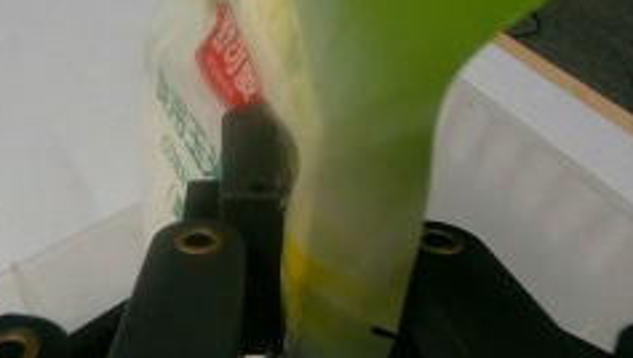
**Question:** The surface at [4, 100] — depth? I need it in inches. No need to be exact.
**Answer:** 13 inches.

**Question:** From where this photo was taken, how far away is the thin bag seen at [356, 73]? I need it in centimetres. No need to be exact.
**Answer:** 6 centimetres.

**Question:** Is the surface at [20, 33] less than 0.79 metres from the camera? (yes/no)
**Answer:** Yes.

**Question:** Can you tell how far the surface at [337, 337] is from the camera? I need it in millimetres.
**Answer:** 76 millimetres.

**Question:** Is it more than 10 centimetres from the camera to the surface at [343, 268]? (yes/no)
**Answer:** No.

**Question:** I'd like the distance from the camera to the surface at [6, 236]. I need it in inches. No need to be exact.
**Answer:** 11 inches.

